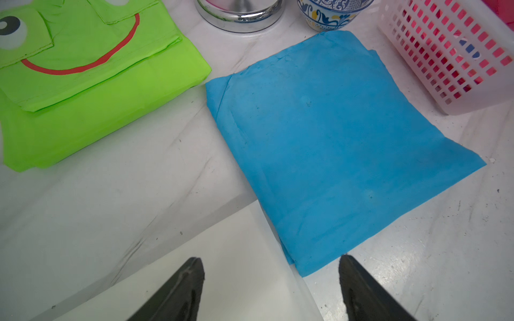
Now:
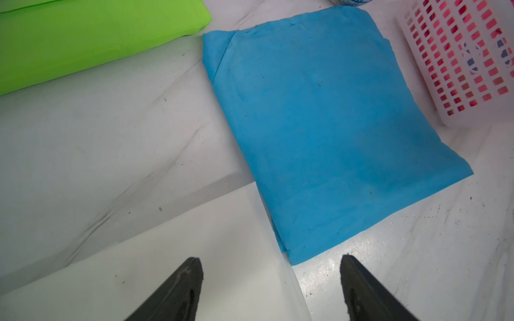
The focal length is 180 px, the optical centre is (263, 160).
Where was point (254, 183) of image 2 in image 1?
[256, 201]
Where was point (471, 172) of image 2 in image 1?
[484, 163]
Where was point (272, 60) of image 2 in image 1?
[264, 92]
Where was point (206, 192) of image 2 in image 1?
[218, 214]
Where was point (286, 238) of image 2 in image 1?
[292, 249]
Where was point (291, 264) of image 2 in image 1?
[301, 275]
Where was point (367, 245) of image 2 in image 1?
[381, 251]
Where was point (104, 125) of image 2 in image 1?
[135, 168]
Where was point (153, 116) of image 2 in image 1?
[171, 155]
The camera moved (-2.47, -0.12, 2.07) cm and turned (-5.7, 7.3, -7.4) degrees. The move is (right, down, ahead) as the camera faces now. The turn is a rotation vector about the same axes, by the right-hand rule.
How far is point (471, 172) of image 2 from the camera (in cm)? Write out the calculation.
Match in image 1: (484, 163)
Lens distortion: small
Corrected for the turn = (484, 163) rotated by (5.7, -7.3, 7.4) degrees = (433, 169)
Disparity in x = 433 - 471 = -38 px
Pixels from centre = 433 - 263 = 170 px
Depth = (focal length · move right - pixels from centre · move ahead) / disparity = (180 · (-2.47) - 170 · 2.07) / (-38) = (-444.6 - 351.9) / (-38) = -796.5 / (-38) = 21.0 cm
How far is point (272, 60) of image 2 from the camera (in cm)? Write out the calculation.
Match in image 1: (264, 92)
Lens distortion: small, but non-square pixels can throw off triangulation
Depth by eye ≈ 19.7 cm
